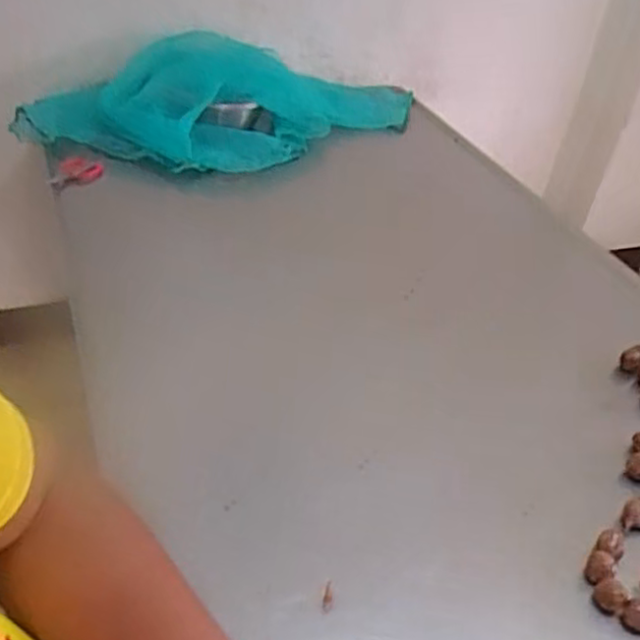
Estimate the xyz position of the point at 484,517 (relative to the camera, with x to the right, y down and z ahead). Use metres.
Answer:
(0.218, 0.262, 0.914)

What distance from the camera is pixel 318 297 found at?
1.563 m

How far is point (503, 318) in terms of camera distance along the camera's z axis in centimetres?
182.0

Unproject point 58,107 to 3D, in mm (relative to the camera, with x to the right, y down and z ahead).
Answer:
(-578, -469, 1535)

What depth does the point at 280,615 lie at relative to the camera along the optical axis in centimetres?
76.7

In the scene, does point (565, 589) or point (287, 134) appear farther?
point (287, 134)

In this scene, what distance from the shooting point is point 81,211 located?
1.588 metres

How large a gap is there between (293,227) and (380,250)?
0.473m

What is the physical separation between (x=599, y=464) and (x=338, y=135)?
104.7 centimetres

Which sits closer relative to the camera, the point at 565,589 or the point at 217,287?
the point at 565,589

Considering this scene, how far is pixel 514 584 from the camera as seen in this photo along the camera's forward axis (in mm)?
841

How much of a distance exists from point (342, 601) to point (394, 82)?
1513mm

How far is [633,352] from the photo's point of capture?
1.166 m

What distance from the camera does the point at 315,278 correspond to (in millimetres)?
1571

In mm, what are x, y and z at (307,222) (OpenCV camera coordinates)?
(-29, -222, 1580)

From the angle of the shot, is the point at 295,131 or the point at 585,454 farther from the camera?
the point at 295,131

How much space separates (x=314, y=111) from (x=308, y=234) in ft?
1.029

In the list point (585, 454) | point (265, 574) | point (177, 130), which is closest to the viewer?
point (265, 574)

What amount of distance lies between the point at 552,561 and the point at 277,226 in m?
0.956

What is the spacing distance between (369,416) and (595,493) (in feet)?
1.702

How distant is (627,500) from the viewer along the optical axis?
3.035ft

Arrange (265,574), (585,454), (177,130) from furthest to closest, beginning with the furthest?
(177,130) → (585,454) → (265,574)

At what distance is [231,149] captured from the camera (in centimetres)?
154.8
